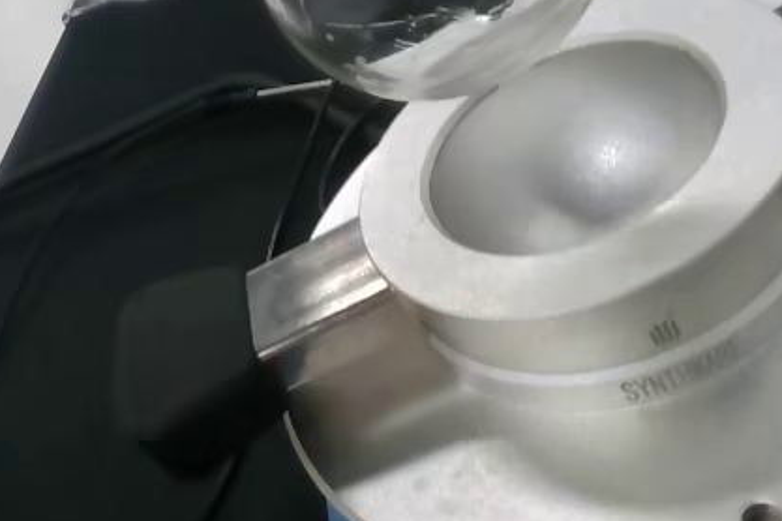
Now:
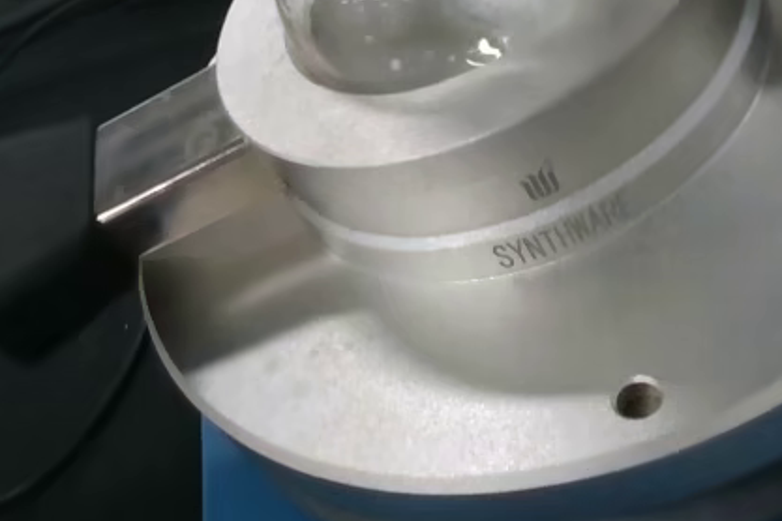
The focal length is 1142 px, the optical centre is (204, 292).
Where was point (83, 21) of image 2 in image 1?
[162, 144]
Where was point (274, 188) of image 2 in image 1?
[413, 328]
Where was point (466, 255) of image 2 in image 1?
[597, 390]
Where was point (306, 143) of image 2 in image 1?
[453, 295]
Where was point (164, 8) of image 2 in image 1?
[240, 133]
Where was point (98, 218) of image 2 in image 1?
[258, 355]
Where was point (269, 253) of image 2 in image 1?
[405, 383]
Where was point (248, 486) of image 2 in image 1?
out of view
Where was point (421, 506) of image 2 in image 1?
out of view
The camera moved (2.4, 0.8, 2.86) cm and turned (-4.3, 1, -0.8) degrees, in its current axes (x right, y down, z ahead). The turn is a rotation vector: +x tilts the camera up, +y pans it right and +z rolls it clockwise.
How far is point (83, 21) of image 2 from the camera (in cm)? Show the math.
Same point in image 1: (162, 144)
Lens distortion: small
Without the rotation = (162, 144) rotated by (4.3, -1, 0.8) degrees = (144, 55)
Parallax in x = 144 - 83 = 61 px
Pixels from centre = 144 - 204 = -60 px
Depth = (focal length × move right - pixels from centre × move ahead) / parallax = (1142 × 2.4 - (-60) × 2.86) / 61 = (2740.8 - (-171.6)) / 61 = 2912.4 / 61 = 47.7 cm
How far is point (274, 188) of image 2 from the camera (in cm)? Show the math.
Same point in image 1: (413, 328)
Lens distortion: small
Without the rotation = (413, 328) rotated by (4.3, -1, 0.8) degrees = (393, 245)
Parallax in x = 393 - 274 = 119 px
Pixels from centre = 393 - 204 = 189 px
Depth = (focal length × move right - pixels from centre × move ahead) / parallax = (1142 × 2.4 - 189 × 2.86) / 119 = (2740.8 - 540.54) / 119 = 2200.26 / 119 = 18.5 cm
